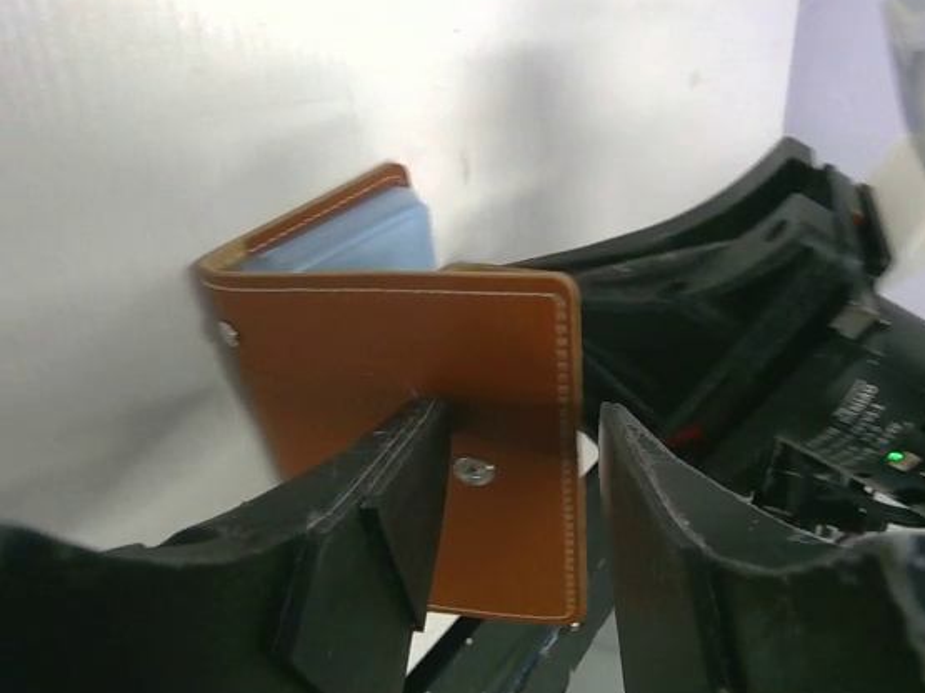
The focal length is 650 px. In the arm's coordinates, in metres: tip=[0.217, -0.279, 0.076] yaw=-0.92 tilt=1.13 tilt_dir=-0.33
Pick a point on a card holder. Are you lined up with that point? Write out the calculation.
Card holder: at (342, 322)
Going straight down, the gripper lands at: (512, 401)
Offset right in the image ≈ -0.019 m
Offset up in the image ≈ 0.020 m
Image right, in the arm's axes = (cos(yaw), sin(yaw)) = (cos(-0.92), sin(-0.92)) = (0.606, -0.796)
Image up, in the arm's axes = (-sin(yaw), cos(yaw)) = (0.796, 0.606)
Move = offset right * image right + offset up * image up = -0.019 * (0.606, -0.796) + 0.020 * (0.796, 0.606) = (0.004, 0.027) m
Target = tip + move = (0.217, -0.279) + (0.004, 0.027) = (0.221, -0.252) m
Distance to move = sqrt(0.004^2 + 0.027^2) = 0.027 m
Lined up (within 0.02 m)? 0.027 >= 0.02, so no
